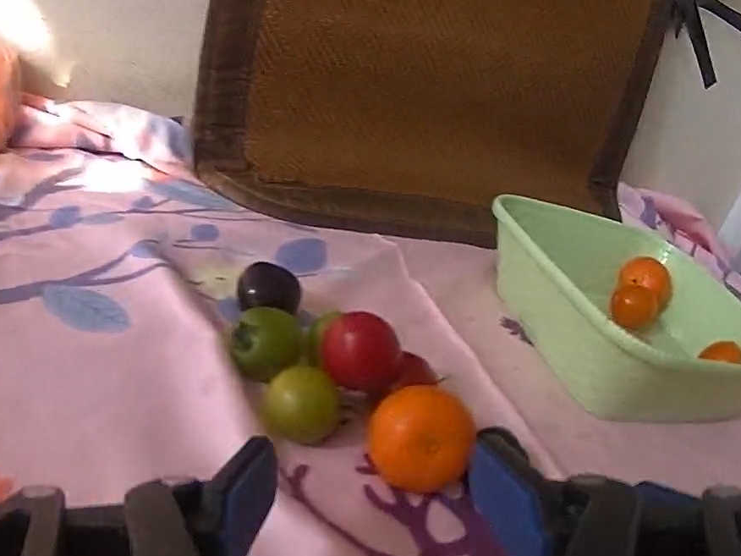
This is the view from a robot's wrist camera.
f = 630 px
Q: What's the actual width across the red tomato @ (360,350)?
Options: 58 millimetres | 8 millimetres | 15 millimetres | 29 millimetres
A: 29 millimetres
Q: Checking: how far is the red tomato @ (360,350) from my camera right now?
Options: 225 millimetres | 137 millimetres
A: 225 millimetres
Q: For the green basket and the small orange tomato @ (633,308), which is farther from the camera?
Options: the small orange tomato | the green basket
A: the small orange tomato
